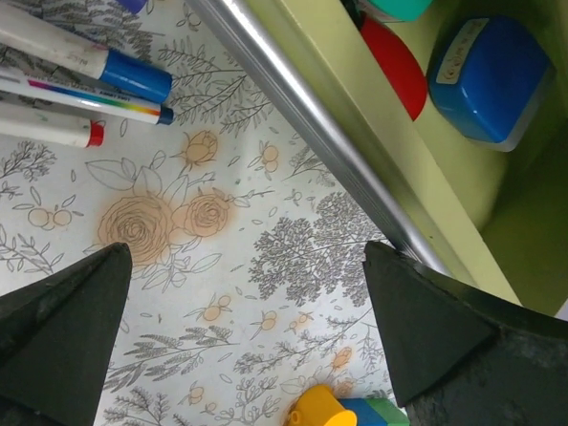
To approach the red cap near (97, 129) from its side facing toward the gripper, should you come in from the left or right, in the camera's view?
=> right
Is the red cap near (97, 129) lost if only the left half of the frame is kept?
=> no
